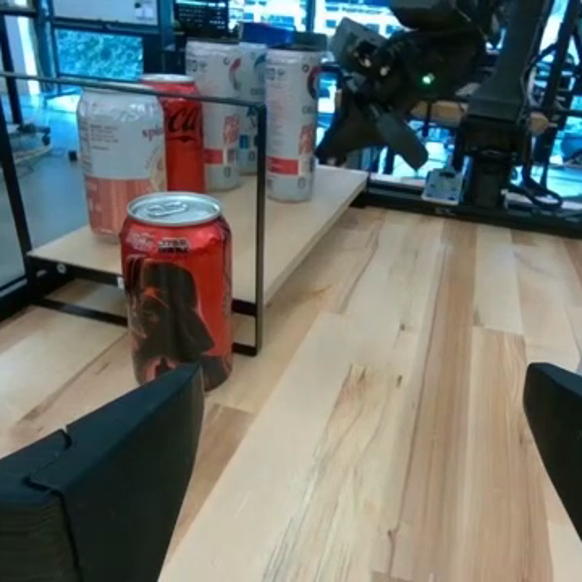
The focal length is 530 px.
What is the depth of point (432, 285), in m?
0.519
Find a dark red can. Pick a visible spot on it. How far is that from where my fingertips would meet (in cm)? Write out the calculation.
Where the fingertips would meet: at (365, 385), depth ≈ 11.0 cm
Dark red can: at (178, 290), depth ≈ 29.1 cm
Ahead = object depth - fingertip depth = 29.1 - 11.0 = 18.1 cm
Right of the fingertips ≈ -8.7 cm
Down from the fingertips ≈ -2.1 cm
Total distance = √(ahead² + right² + down²) = √(18.1² + (-8.7)² + (-2.1)²) = 20.2 cm
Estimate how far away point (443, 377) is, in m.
0.380
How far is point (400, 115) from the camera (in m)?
0.489
